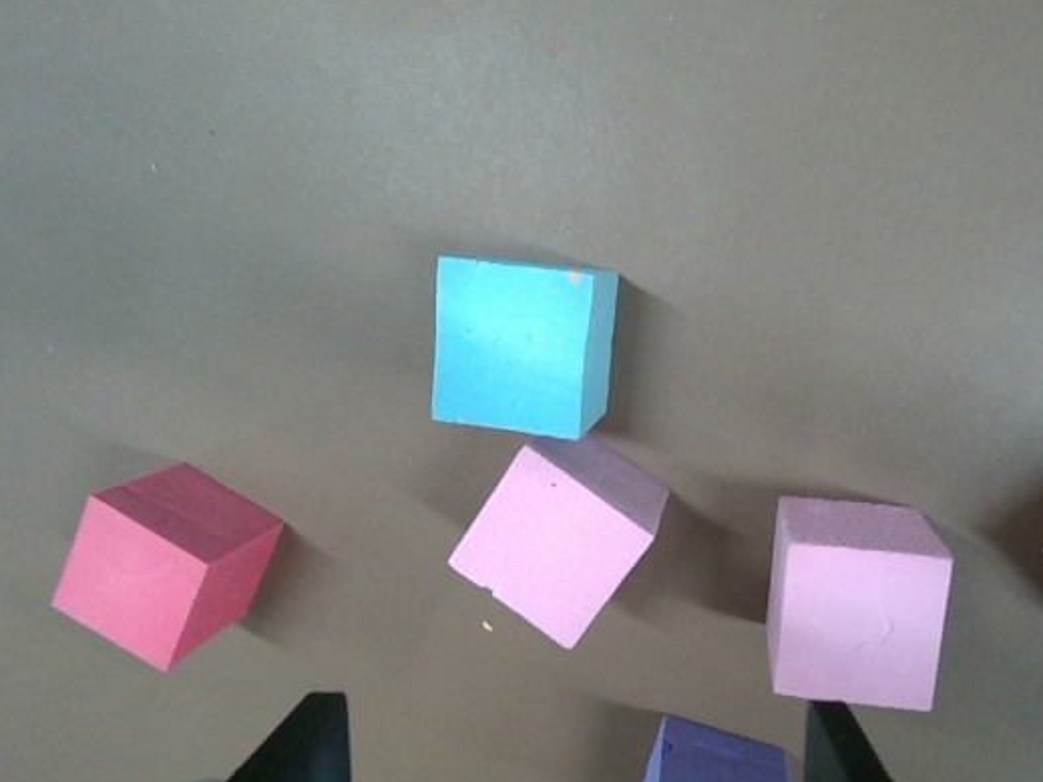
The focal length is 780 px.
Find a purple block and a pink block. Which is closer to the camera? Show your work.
Purple block: pixel (859, 567), depth ≈ 28.8 cm
Pink block: pixel (171, 549), depth ≈ 32.5 cm
Comparison: 28.8 < 32.5
Closer: purple block
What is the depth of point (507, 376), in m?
0.290
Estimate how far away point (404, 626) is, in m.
0.385
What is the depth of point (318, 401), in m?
0.365
